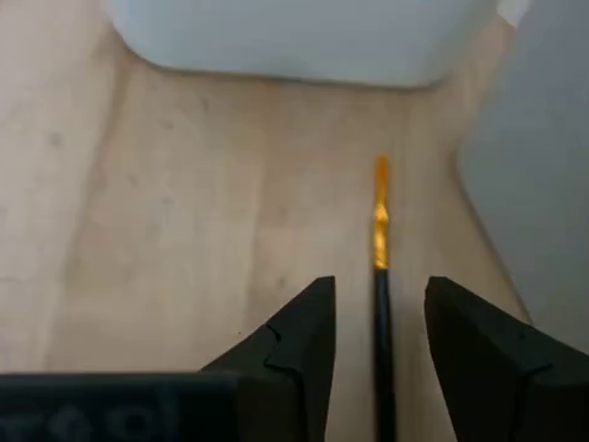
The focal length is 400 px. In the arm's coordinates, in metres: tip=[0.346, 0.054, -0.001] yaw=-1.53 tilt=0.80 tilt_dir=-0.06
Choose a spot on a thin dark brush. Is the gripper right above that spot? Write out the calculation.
Thin dark brush: at (378, 251)
Spot straight below the gripper: (377, 294)
Error right in the image ≈ 0.001 m
Error up in the image ≈ 0.013 m
Image right, in the arm's axes = (cos(yaw), sin(yaw)) = (cos(-1.53), sin(-1.53)) = (0.041, -0.999)
Image up, in the arm's axes = (-sin(yaw), cos(yaw)) = (0.999, 0.041)
Move = error right × image right + error up × image up = 0.001 × (0.041, -0.999) + 0.013 × (0.999, 0.041) = (0.013, 0.000) m
New position = tip + move = (0.346, 0.054) + (0.013, 0.000) = (0.359, 0.054) m
Distance to move = √(0.013² + 0.000²) = 0.013 m
Lined up (within 0.02 m)? 0.013 < 0.02, so yes
